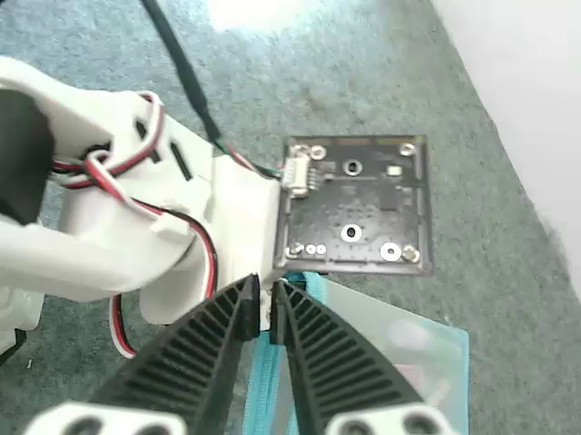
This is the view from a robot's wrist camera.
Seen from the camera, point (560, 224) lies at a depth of 0.47 m.
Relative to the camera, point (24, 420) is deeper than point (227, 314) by 0.12 m.
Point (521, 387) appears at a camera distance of 0.37 m.
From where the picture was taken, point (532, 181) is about 0.48 m away.
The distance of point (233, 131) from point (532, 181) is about 0.36 m.
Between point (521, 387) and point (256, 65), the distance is 0.38 m.
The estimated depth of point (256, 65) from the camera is 0.39 m.
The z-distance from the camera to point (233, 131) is 0.35 m.
